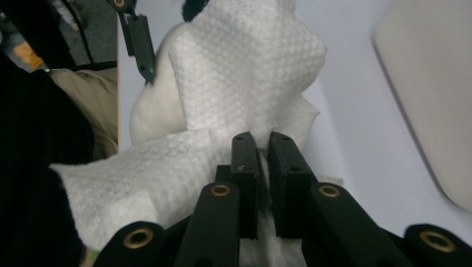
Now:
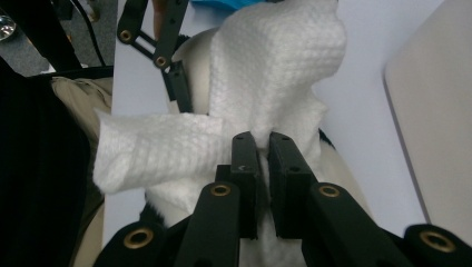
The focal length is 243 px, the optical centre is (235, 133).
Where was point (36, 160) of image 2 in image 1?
[43, 142]
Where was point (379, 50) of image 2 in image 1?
[365, 18]
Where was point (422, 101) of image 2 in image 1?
[410, 52]
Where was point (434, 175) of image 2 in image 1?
[427, 117]
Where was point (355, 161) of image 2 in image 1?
[354, 116]
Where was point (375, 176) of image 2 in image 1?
[374, 128]
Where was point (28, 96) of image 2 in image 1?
[30, 82]
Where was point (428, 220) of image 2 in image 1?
[425, 163]
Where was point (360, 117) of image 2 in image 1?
[354, 77]
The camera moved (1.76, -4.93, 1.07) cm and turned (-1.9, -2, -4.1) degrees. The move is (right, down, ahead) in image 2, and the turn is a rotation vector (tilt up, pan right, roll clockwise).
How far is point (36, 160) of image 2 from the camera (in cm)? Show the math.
In image 1: (43, 142)
Lens distortion: small
Without the rotation = (43, 142) rotated by (1.9, 2, 4.1) degrees = (57, 121)
Shift in y = 121 - 160 = -39 px
Pixels from centre = 121 - 133 = -12 px
Depth = (focal length * move down - pixels from centre * move ahead) / shift = (243 * (-4.93) - (-12) * 1.07) / (-39) = (-1197.99 - (-12.84)) / (-39) = -1185.15 / (-39) = 30.4 cm
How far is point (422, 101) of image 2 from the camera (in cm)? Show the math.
In image 1: (410, 52)
Lens distortion: small
Without the rotation = (410, 52) rotated by (1.9, 2, 4.1) degrees = (431, 54)
Shift in y = 54 - 101 = -47 px
Pixels from centre = 54 - 133 = -79 px
Depth = (focal length * move down - pixels from centre * move ahead) / shift = (243 * (-4.93) - (-79) * 1.07) / (-47) = (-1197.99 - (-84.53)) / (-47) = -1113.46 / (-47) = 23.7 cm
